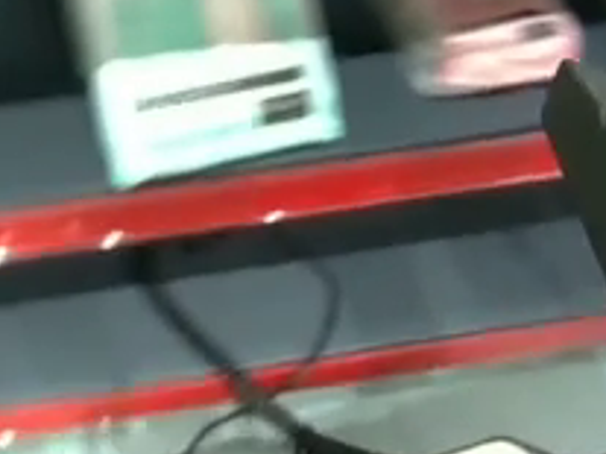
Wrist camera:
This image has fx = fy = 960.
Please report the distance between the lens and the spot at 273,165. Roughly is fine. roughly 77 cm
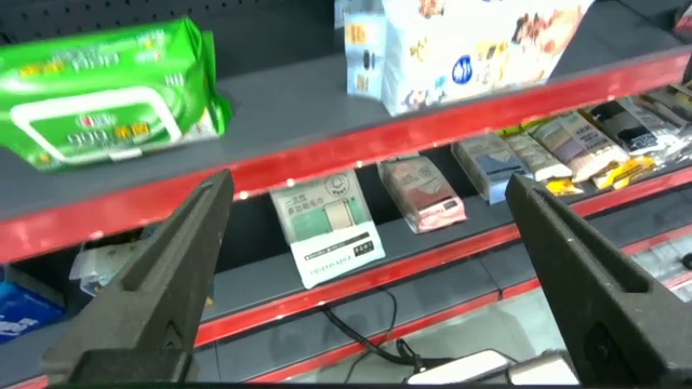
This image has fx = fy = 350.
Please report the distance between the lens and the spot at 409,364. Roughly is fine. roughly 109 cm
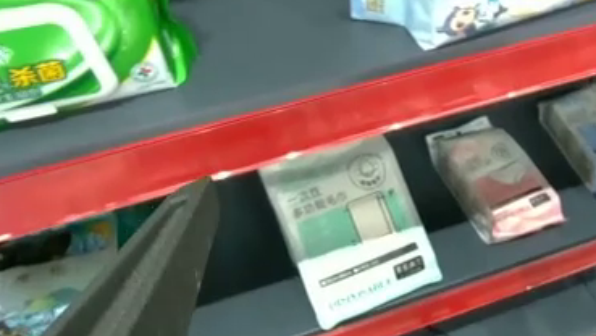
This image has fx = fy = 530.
Please report the distance between the lens and the spot at 4,299. Roughly is fine. roughly 57 cm
